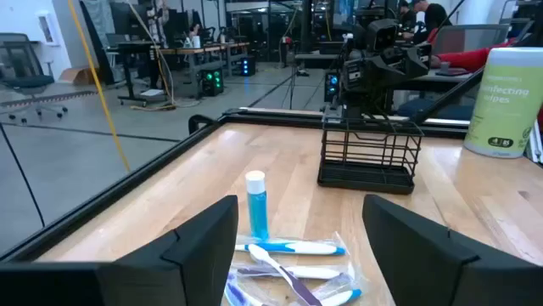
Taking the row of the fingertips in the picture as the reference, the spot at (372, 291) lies below it.
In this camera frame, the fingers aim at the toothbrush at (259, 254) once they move down.
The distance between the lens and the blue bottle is 32 centimetres.
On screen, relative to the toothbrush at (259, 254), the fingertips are higher.
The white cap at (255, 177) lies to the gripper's left.
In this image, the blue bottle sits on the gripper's left.
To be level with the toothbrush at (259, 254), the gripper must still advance 15 centimetres.
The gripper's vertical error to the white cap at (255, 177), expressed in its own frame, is 8 centimetres down.
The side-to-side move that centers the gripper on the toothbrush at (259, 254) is 3 centimetres left.
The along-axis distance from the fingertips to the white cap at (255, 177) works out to 19 centimetres.
